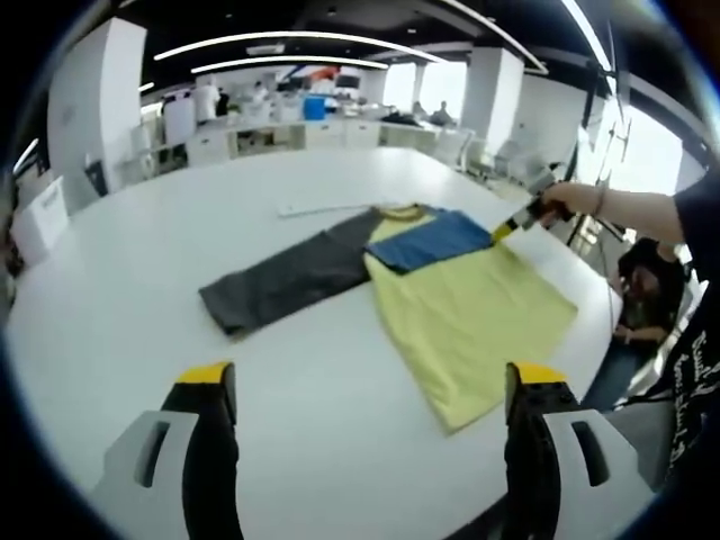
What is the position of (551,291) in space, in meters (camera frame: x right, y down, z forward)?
(0.363, 0.052, 0.371)

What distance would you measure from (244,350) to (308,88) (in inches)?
246.81

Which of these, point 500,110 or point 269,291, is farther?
point 500,110

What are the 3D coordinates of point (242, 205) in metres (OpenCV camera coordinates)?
(-0.298, -0.141, 0.493)

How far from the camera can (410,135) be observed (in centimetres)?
280.8

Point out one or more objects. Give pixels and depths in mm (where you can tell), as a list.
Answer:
- person (636, 281)
- grey sleeve (287, 281): 319 mm
- white table (124, 293)

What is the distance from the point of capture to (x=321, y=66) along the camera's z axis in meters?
4.704

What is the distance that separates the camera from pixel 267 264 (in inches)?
13.46

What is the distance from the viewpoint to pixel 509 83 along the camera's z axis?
8.875 ft

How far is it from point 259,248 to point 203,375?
32.7 cm

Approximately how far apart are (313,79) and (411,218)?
673.7cm

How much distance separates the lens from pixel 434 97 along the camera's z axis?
14.912ft

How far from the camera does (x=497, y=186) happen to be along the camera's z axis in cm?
335.3

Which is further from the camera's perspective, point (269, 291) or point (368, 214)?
point (368, 214)

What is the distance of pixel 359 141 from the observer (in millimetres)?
2248

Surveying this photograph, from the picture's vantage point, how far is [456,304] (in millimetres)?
326

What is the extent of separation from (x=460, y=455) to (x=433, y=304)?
8.05 inches

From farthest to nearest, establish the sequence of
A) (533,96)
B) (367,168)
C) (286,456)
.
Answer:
(533,96) > (367,168) > (286,456)
